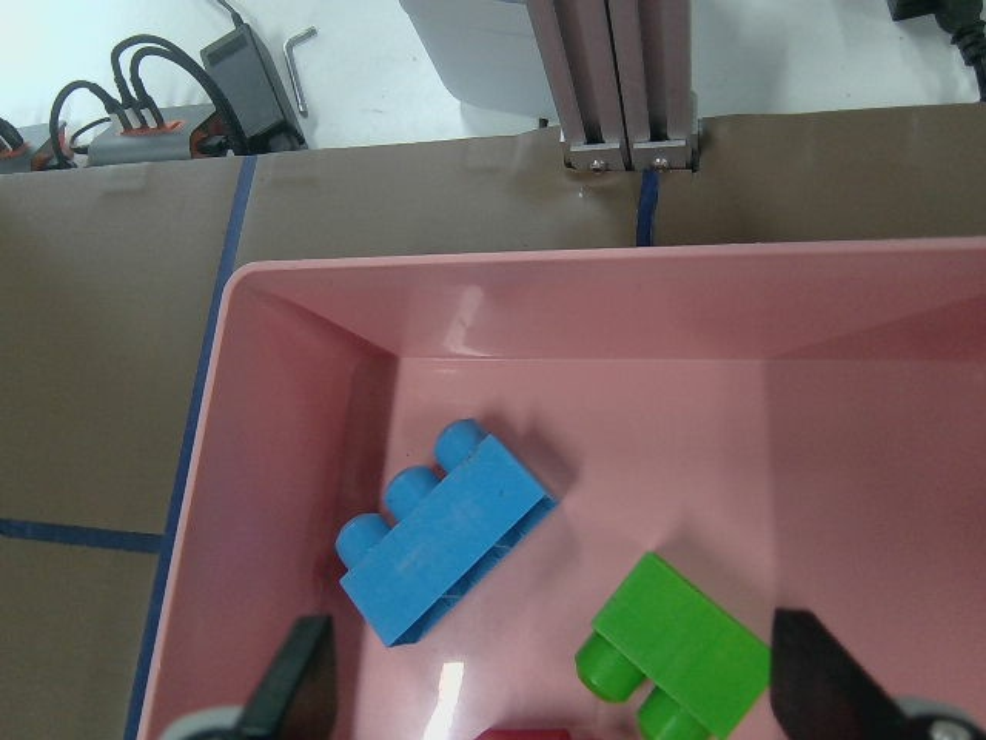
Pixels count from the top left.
**Question:** Where is the green block located at column 678, row 648 left-right relative to the gripper fingers, and how far (meters)? A rough figure will do.
**Answer:** 0.06 to the right

**Question:** left/right distance from the fingertips to the blue block located at column 447, row 532
I need it in meters. A rough figure will do.
**Answer:** 0.03 to the left

**Question:** In the wrist-mounted camera's frame, is an up or a down shift needed to point at the green block located at column 678, row 648?
**Answer:** down

**Question:** Please estimate the fingertips' distance from the aluminium post located at column 626, row 76. I need it in meters. A rough figure will do.
**Answer:** 0.24

**Question:** would 0.2 meters of forward travel leave the gripper short of the green block located at column 678, row 648
Yes or no?
**Answer:** No

**Question:** Along the approach axis only, how far from the fingertips to the blue block located at column 447, row 532 (meters)? A rough figure will do.
**Answer:** 0.15

